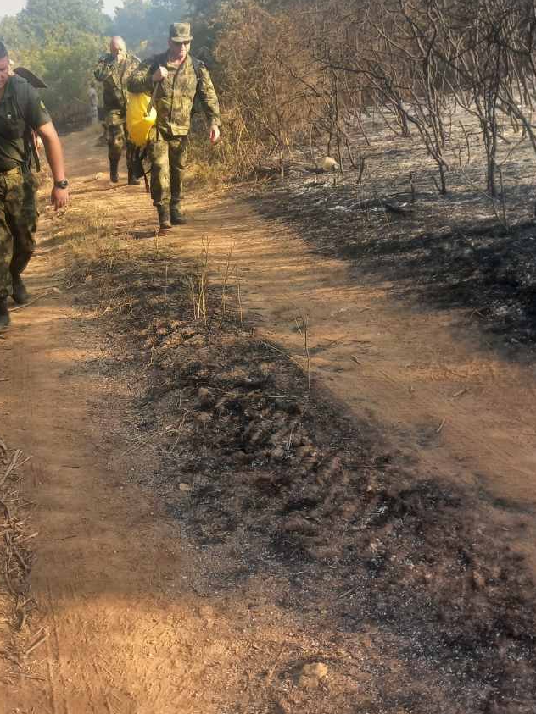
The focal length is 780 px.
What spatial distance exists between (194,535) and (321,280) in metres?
3.46

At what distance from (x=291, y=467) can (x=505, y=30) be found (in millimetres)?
5138

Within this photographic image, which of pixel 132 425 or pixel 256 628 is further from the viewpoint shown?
pixel 132 425

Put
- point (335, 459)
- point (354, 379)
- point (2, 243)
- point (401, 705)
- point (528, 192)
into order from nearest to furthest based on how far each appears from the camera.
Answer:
point (401, 705) → point (335, 459) → point (354, 379) → point (2, 243) → point (528, 192)

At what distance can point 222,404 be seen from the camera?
4277mm

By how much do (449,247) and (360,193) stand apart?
2642mm

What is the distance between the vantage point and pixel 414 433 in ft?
12.7

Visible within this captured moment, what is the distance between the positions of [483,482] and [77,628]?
1767 mm

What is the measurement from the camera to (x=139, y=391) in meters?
4.60

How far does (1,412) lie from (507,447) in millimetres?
2688

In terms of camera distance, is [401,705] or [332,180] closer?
[401,705]

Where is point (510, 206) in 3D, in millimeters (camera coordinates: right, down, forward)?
(2151, -1359, 7091)

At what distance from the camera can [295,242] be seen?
24.8 ft

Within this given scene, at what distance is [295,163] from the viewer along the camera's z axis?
437 inches

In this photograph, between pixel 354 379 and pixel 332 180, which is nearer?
pixel 354 379

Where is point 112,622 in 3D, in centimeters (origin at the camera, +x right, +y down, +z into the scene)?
(-55, 93, 276)

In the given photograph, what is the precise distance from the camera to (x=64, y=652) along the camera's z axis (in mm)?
2623

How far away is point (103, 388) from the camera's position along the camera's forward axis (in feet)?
15.3

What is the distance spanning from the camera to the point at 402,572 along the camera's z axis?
2.93 meters

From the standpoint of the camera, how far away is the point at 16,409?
4.39 meters

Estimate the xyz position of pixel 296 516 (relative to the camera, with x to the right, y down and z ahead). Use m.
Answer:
(0.11, 0.66, 3.32)

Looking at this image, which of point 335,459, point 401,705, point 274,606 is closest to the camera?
point 401,705

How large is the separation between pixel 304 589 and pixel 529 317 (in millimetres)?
2727
